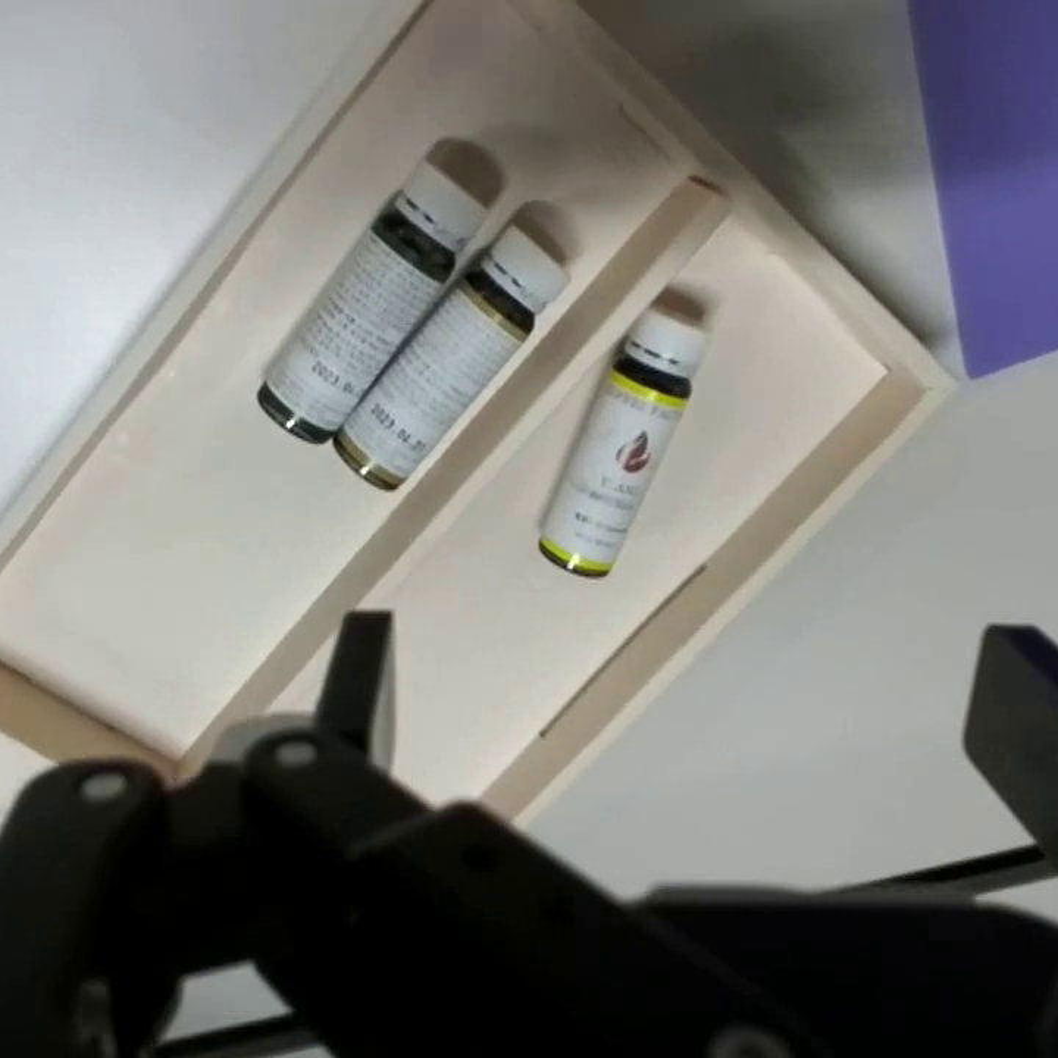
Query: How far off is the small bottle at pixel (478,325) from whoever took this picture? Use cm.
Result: 28.2
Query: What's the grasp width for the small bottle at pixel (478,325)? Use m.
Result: 0.023
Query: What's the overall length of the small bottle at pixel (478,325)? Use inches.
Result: 3.0
